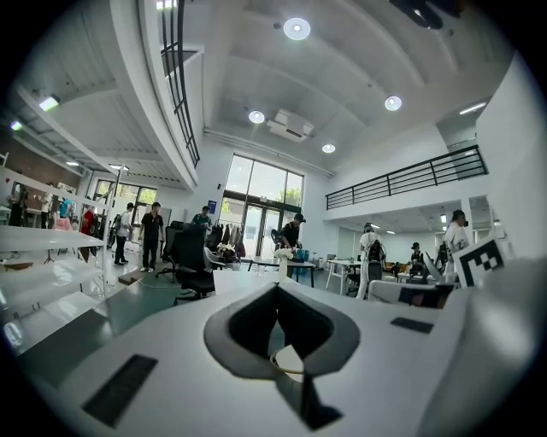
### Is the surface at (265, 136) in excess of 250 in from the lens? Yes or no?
No.

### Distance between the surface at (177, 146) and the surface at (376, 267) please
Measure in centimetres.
Around 426 cm.

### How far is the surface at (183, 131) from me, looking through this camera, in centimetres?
Around 241 cm.

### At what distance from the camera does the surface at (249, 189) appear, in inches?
Around 192 in.

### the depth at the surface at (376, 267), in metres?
Around 1.88 m.

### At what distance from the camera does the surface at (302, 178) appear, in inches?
Around 233 in.

